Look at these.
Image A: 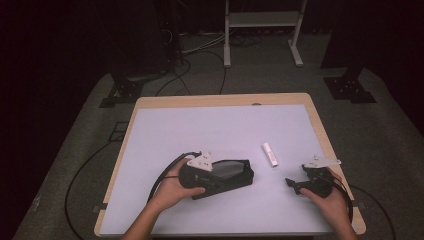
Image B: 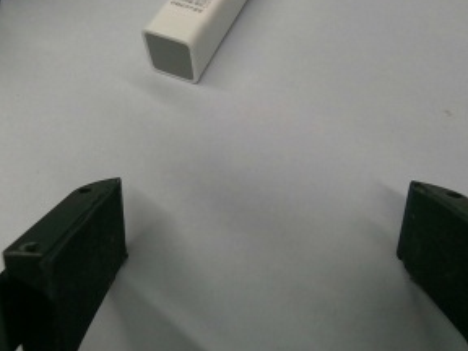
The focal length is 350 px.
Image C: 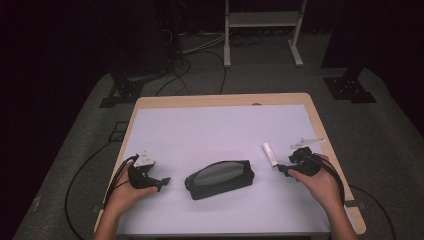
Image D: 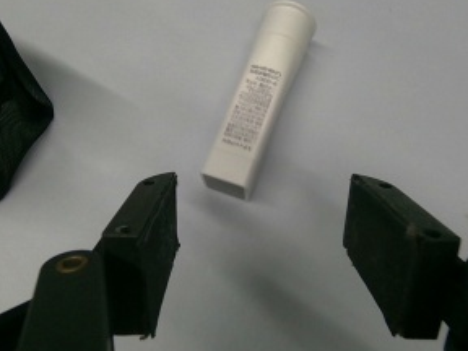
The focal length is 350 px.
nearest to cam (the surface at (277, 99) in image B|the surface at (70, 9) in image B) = The surface at (277, 99) in image B.
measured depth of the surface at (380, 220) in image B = 11 cm.
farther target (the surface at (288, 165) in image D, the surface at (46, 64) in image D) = The surface at (46, 64) in image D.
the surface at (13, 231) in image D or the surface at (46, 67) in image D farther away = The surface at (46, 67) in image D.
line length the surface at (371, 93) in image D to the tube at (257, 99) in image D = 6 cm.
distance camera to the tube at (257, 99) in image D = 14 cm.
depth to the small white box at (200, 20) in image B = 12 cm.
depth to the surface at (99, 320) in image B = 9 cm.
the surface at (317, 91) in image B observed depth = 13 cm.
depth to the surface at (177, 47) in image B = 12 cm.
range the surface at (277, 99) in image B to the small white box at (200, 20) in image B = 4 cm.
